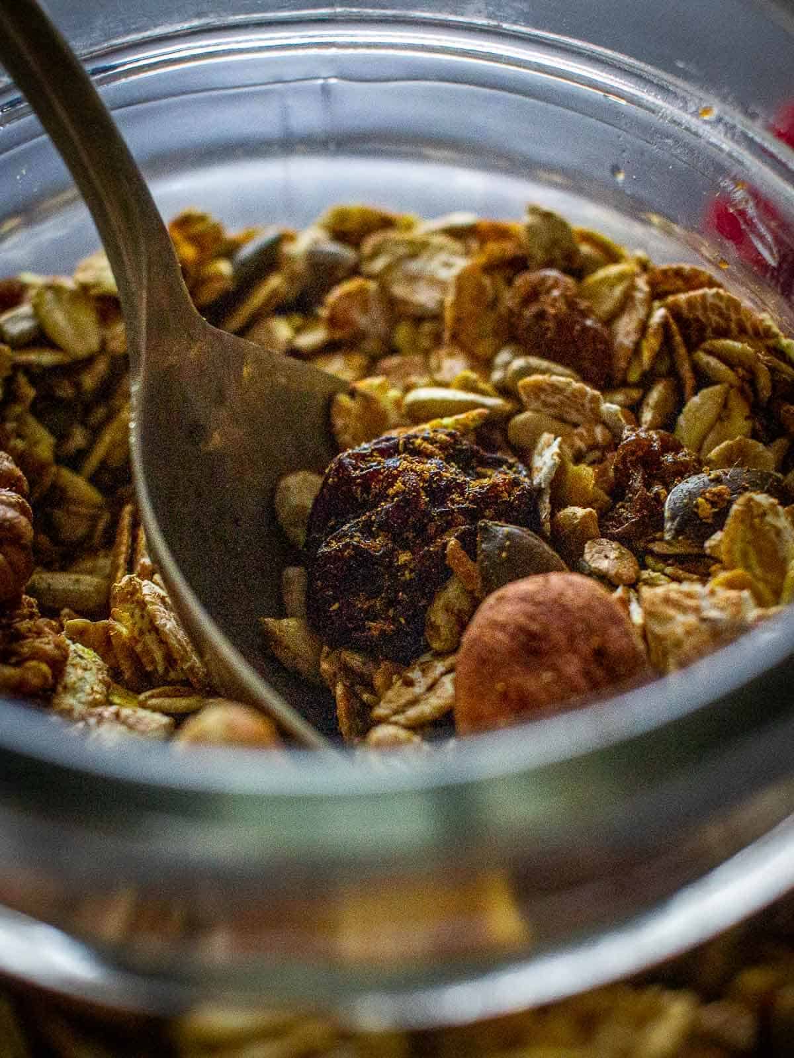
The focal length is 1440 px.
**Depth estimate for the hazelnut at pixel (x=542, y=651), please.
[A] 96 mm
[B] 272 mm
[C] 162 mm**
A

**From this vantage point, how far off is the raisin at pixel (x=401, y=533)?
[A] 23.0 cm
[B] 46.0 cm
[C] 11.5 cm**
C

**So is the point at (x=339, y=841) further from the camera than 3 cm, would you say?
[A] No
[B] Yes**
B

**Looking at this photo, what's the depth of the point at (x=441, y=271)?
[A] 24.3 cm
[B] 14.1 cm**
B

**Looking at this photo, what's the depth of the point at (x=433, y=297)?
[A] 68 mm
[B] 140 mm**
B

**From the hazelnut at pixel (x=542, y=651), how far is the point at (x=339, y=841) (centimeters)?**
2.1 cm

